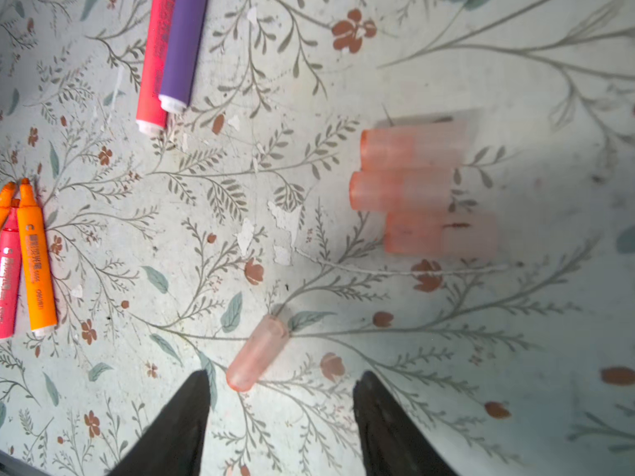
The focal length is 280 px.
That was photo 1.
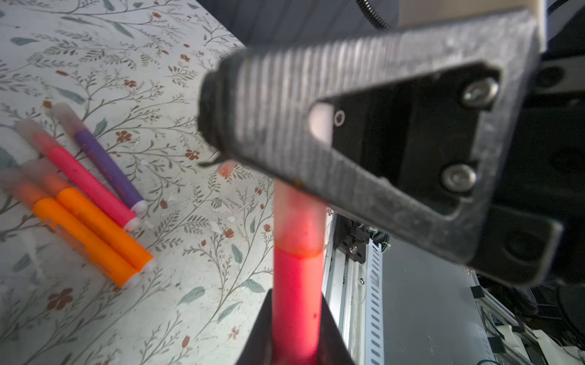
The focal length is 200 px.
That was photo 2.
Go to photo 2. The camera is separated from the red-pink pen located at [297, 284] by 2 inches.
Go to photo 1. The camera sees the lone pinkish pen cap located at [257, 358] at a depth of 5 inches.
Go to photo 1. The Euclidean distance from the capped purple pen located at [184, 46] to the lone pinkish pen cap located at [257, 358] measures 6 inches.
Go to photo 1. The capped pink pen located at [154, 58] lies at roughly 6 inches from the camera.
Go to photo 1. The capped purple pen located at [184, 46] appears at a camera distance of 6 inches.
